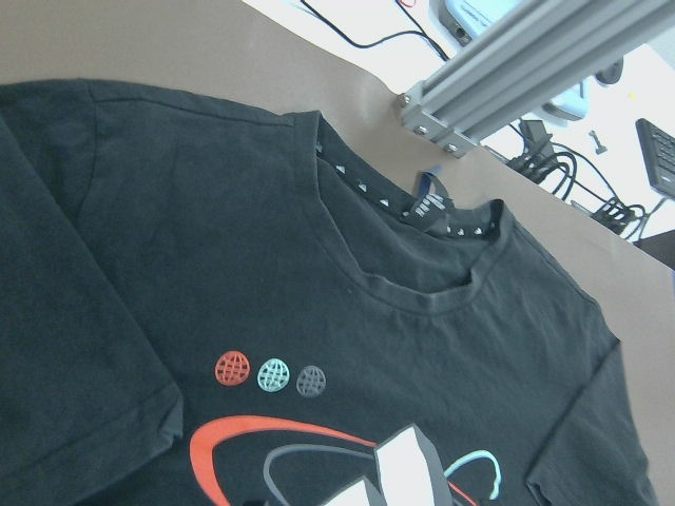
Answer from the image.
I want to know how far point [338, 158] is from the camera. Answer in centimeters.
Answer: approximately 33.6 centimeters
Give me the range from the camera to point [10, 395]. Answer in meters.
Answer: approximately 0.192 meters
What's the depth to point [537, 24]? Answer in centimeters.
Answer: approximately 28.8 centimeters
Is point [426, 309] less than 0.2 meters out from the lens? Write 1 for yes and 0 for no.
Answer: 0
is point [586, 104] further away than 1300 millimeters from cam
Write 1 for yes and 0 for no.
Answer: 0
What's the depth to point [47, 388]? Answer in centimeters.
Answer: approximately 20.0 centimeters
